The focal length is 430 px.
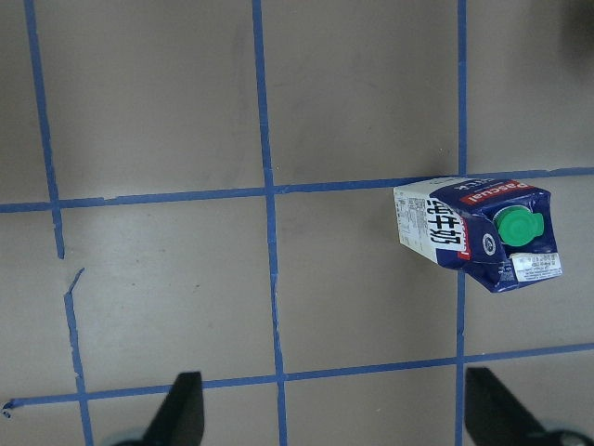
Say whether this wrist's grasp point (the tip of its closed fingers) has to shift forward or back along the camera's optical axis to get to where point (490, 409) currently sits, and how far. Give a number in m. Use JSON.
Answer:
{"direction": "back", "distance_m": 0.034}

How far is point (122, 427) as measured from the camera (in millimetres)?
543

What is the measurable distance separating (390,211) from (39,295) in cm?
43.2

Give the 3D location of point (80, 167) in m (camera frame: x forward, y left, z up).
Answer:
(0.488, 0.253, 0.060)

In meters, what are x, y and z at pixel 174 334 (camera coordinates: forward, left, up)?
(0.529, 0.157, -0.141)

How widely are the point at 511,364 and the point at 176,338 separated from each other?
44.3cm

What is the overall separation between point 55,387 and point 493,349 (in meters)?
0.563

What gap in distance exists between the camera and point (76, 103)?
1.564 ft

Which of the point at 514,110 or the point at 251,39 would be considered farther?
the point at 514,110

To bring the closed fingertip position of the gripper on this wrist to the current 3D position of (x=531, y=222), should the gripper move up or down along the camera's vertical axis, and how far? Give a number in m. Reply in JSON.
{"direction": "up", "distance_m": 0.058}

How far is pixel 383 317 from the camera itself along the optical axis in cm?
55.0

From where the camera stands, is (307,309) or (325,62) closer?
(325,62)

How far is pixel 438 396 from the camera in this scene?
575 millimetres

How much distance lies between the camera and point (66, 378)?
1.725 ft

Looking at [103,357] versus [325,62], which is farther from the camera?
[103,357]

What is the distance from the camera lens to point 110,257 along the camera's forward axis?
507mm

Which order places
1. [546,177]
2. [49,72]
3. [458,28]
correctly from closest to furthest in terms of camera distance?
[49,72] < [458,28] < [546,177]

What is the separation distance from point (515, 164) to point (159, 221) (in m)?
0.441

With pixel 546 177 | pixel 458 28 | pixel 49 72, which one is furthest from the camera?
pixel 546 177

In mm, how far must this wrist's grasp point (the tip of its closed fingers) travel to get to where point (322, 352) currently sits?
406

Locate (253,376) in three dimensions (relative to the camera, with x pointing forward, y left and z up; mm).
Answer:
(548, 62, -200)

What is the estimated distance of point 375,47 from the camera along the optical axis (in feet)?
1.627

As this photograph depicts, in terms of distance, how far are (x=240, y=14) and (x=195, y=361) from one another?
1.365 feet

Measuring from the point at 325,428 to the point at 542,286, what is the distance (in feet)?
1.124

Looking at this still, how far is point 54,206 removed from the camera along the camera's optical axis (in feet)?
1.613

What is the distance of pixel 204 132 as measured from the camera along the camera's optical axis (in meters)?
0.494

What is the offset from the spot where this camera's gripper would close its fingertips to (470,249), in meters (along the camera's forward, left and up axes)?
(0.219, -0.137, 0.034)
